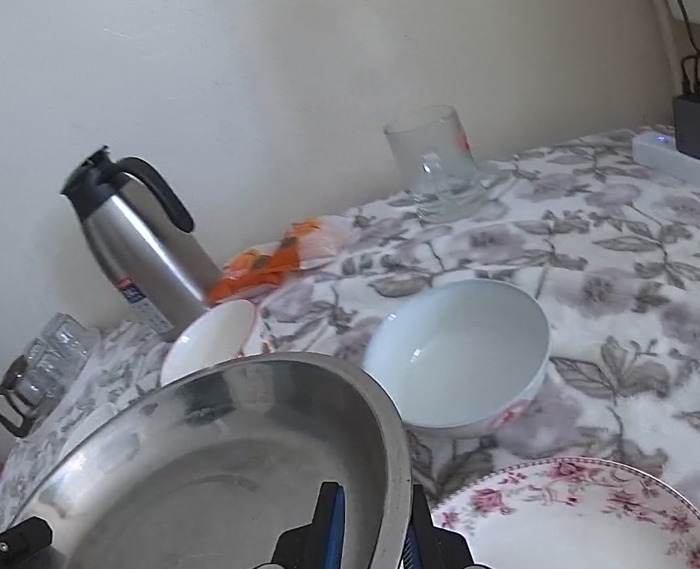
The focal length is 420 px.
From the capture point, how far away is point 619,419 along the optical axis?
0.198m

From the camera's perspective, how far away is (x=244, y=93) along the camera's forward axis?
1.762 feet

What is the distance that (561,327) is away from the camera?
27.0 centimetres

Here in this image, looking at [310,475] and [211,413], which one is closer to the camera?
[310,475]

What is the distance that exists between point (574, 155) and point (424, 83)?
21.5cm

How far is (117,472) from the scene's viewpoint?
0.191 m

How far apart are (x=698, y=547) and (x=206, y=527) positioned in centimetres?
22.4

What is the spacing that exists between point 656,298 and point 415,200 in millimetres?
279

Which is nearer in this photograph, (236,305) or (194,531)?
(194,531)

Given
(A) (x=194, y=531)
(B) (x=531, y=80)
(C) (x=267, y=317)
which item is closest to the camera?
(A) (x=194, y=531)

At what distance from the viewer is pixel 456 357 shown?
0.262 meters

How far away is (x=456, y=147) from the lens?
1.331ft

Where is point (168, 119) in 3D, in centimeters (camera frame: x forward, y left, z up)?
(55.1, 26.4, 26.0)

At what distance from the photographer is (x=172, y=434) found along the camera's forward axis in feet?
0.650

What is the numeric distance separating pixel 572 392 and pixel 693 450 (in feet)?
0.286

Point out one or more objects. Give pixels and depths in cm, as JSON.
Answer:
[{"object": "rose-patterned plate", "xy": [596, 559], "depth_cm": 14.4}]

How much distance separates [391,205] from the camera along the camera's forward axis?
543 millimetres

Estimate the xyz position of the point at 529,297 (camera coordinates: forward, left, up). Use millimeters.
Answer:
(237, -107, -4)
